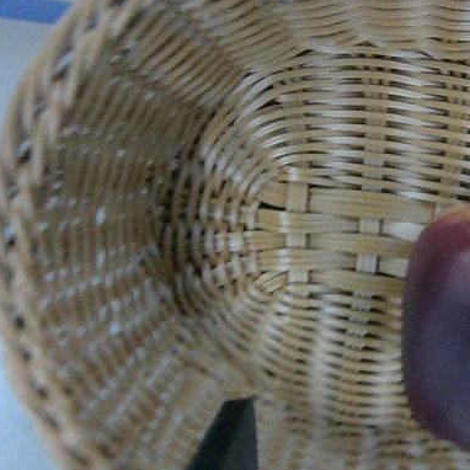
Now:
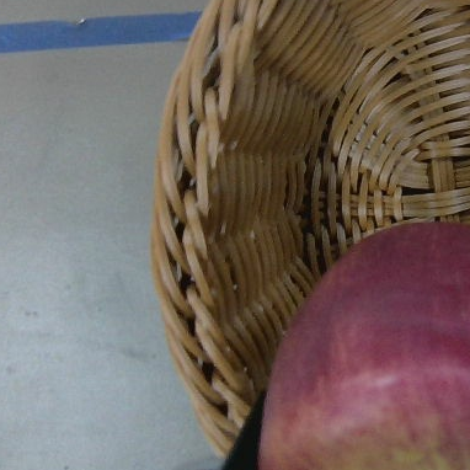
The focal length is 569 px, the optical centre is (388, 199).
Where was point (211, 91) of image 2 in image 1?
[58, 82]
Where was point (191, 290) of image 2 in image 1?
[13, 249]
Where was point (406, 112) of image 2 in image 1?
[274, 135]
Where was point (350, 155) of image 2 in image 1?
[216, 162]
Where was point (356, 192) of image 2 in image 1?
[216, 196]
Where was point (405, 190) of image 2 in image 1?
[261, 204]
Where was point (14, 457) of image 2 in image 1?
out of view
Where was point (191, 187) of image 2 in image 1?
[29, 160]
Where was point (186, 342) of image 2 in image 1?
out of view
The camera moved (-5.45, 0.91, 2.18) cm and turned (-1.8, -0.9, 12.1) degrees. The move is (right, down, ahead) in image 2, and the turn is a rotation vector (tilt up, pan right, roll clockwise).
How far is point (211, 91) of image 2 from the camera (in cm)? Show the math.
In image 1: (58, 82)
Lens distortion: small
Without the rotation = (58, 82) rotated by (1.8, 0.9, -12.1) degrees = (49, 135)
Shift in x = 49 − 211 = -162 px
Pixels from centre = 49 − 388 = -339 px
Depth = (focal length × move right − pixels from centre × move ahead) ÷ shift = (569 × (-5.45) − (-339) × 2.18) ÷ (-162) = (-3101.05 − (-739.02)) ÷ (-162) = -2362.03 ÷ (-162) = 14.6 cm
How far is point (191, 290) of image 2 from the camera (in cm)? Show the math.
In image 1: (13, 249)
Lens distortion: small
Without the rotation = (13, 249) rotated by (1.8, 0.9, -12.1) degrees = (44, 306)
Shift in x = 44 − 191 = -147 px
Pixels from centre = 44 − 388 = -344 px
Depth = (focal length × move right − pixels from centre × move ahead) ÷ shift = (569 × (-5.45) − (-344) × 2.18) ÷ (-147) = (-3101.05 − (-749.92)) ÷ (-147) = -2351.13 ÷ (-147) = 16.0 cm
